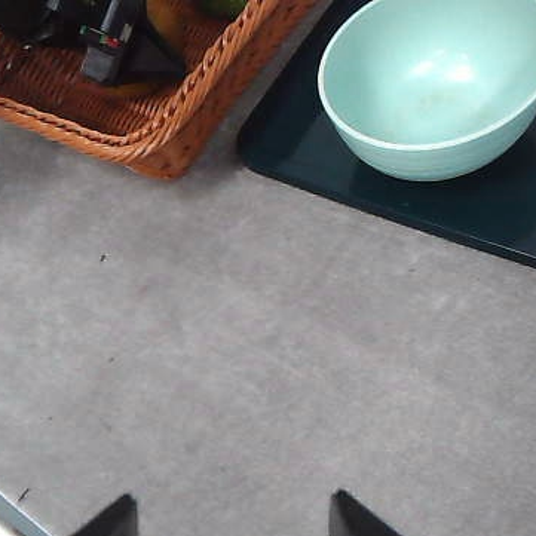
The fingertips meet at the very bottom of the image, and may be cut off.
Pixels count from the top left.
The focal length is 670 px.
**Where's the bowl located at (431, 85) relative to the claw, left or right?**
right

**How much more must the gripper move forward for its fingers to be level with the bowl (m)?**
0.324

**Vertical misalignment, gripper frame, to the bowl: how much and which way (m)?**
0.077 up

